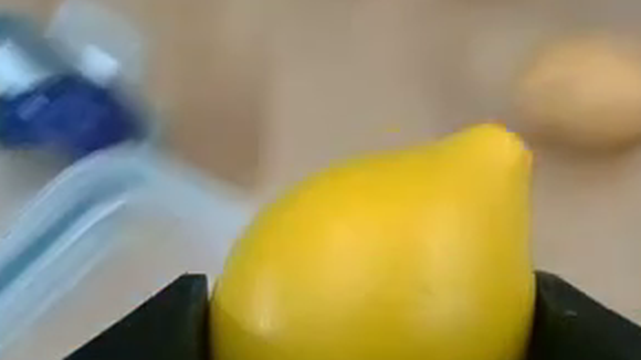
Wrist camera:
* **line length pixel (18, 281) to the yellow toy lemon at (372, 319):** 22.9 cm.
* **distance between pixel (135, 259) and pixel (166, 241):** 1.4 cm.
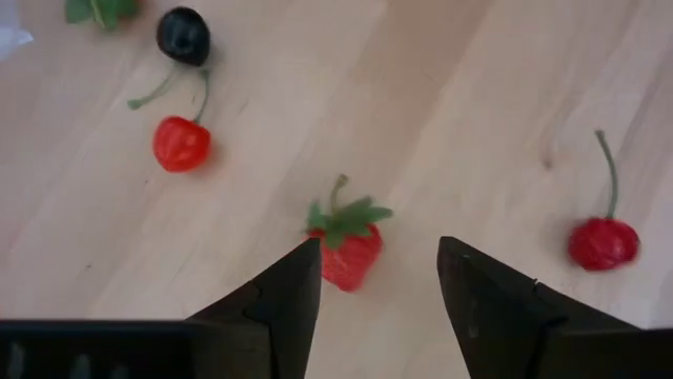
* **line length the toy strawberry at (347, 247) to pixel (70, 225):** 13.2 cm.
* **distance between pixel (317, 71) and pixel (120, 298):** 14.2 cm.
